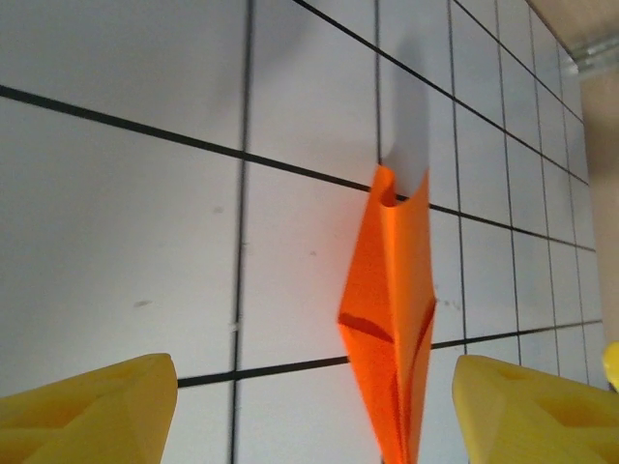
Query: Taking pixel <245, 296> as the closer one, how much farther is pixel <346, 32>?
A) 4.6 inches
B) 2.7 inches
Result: B)
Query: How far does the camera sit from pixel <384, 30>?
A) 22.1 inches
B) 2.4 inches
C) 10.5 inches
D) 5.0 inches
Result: C)
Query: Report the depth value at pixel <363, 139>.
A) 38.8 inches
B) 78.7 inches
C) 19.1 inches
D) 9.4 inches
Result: D)
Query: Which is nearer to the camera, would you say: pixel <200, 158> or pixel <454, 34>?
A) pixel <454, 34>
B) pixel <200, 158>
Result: B)
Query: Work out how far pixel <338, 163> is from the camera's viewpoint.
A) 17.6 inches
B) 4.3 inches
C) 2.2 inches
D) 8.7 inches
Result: D)
